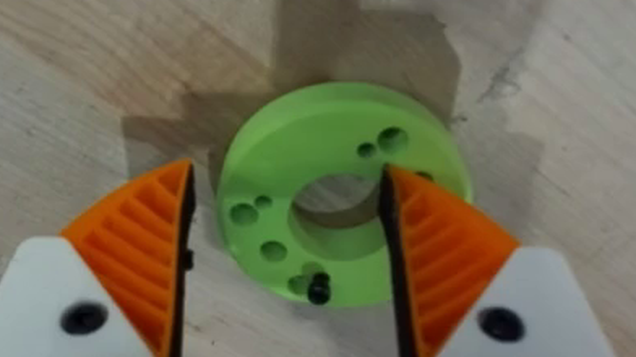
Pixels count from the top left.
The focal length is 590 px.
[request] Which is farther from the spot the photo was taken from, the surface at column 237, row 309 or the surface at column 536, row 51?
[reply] The more distant is the surface at column 237, row 309.
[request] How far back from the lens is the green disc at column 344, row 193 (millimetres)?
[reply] Depth: 224 mm.
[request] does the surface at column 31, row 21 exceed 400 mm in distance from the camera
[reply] no
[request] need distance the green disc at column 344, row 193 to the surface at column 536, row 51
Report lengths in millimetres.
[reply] 82 mm or so.
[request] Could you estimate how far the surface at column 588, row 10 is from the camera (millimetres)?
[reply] Close to 189 mm.
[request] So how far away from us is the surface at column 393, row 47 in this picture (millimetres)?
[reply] About 194 mm from the camera.
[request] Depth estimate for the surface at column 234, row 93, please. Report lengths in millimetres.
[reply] Looks like 201 mm.
